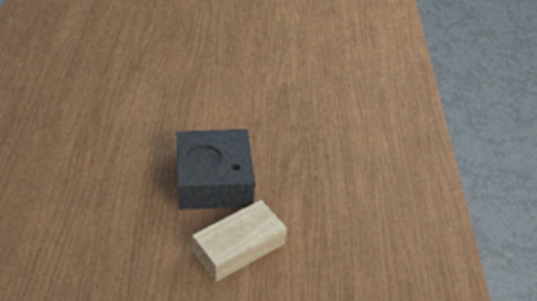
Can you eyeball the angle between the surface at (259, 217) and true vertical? 90°
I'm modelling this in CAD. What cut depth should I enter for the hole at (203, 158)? 0.4cm
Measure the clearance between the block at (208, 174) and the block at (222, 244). 1.3cm
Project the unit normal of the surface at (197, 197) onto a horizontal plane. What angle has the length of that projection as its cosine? 0°
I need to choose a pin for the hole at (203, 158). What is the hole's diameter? 3.8cm
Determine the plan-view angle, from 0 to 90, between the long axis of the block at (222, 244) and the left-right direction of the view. 36°
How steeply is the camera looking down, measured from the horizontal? 46°
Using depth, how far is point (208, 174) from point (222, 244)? 8.0cm
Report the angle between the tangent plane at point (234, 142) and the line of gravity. 90°
